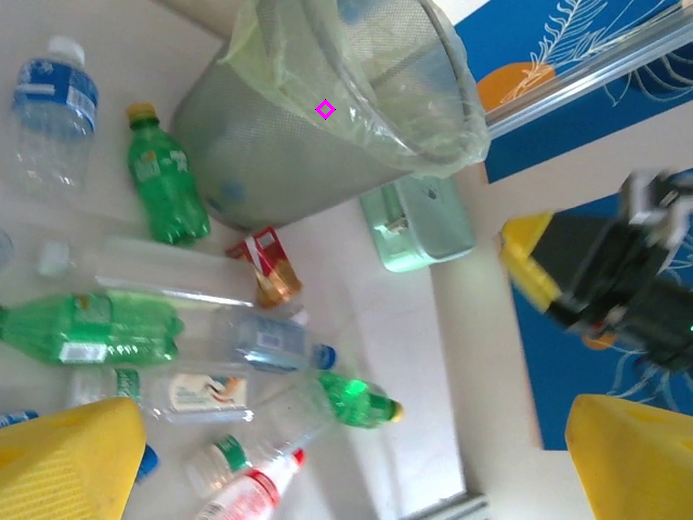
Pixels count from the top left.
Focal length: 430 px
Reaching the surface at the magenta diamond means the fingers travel one inch to the left, one inch up and twelve inches forward.
